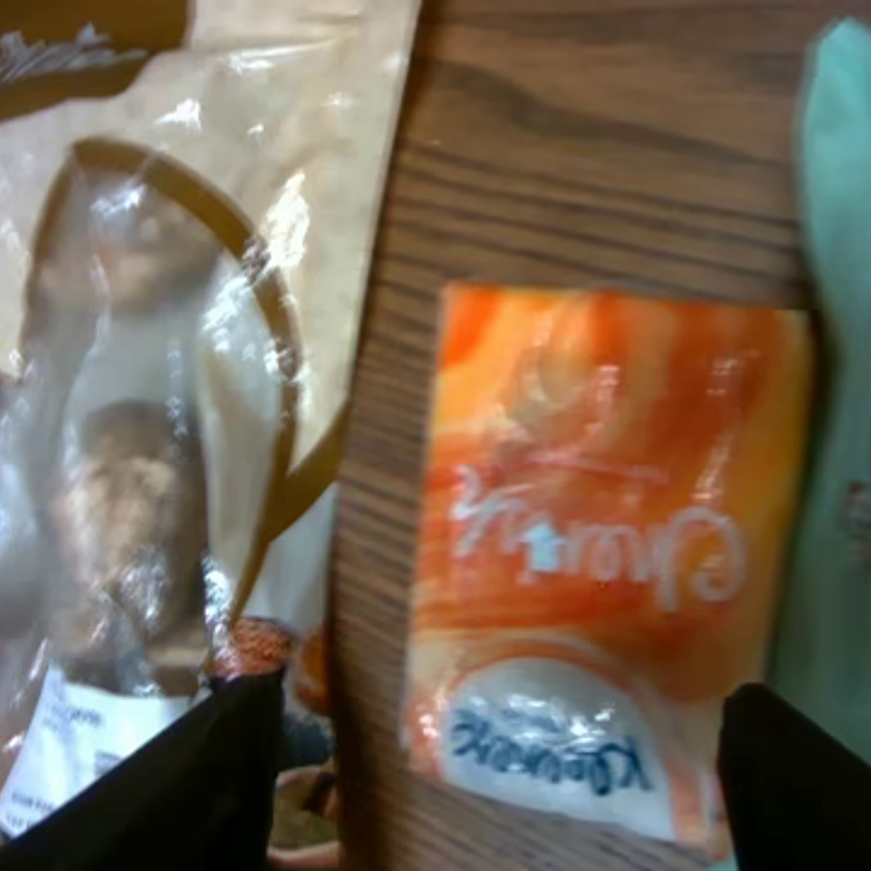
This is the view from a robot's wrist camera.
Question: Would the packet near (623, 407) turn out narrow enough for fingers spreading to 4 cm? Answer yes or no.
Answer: No

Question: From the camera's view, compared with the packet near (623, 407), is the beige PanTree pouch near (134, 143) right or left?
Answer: Left

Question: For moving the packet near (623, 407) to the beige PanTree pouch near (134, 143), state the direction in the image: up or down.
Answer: Up

